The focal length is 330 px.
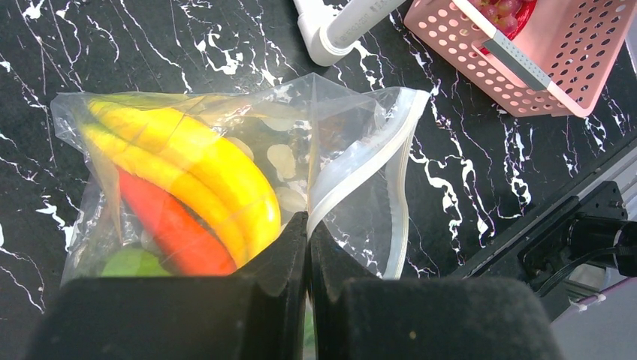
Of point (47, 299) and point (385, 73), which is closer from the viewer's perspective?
point (47, 299)

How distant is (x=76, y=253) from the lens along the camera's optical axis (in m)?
0.27

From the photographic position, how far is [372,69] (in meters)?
0.34

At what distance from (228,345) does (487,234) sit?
0.43 m

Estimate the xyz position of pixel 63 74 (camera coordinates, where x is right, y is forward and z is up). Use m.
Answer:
(-0.201, 0.258, 0.088)

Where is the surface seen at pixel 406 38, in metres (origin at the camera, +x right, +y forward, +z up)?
(0.103, 0.354, 0.159)

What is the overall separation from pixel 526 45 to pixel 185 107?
410mm

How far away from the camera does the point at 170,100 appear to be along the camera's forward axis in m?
0.27

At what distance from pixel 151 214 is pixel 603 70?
0.46 meters

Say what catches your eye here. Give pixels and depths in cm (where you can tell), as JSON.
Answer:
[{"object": "zipper", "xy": [371, 163]}, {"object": "zip-top bag", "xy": [225, 136]}, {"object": "bench", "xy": [150, 45], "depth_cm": 27.7}]

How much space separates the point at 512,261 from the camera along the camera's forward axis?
41.5 centimetres

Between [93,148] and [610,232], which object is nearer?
[93,148]

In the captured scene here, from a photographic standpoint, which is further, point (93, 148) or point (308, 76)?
point (308, 76)

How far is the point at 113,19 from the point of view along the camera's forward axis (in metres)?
0.27

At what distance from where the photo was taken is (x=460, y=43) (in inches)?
12.84

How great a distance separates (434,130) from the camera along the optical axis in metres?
0.37

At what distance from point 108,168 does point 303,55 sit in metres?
0.20

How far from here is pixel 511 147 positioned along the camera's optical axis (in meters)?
0.41
